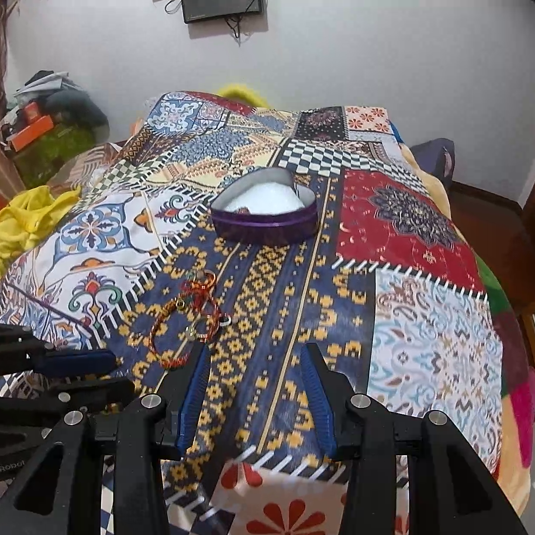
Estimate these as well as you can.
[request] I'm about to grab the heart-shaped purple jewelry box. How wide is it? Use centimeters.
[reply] About 9.7 cm.
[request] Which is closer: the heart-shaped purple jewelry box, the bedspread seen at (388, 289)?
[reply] The bedspread.
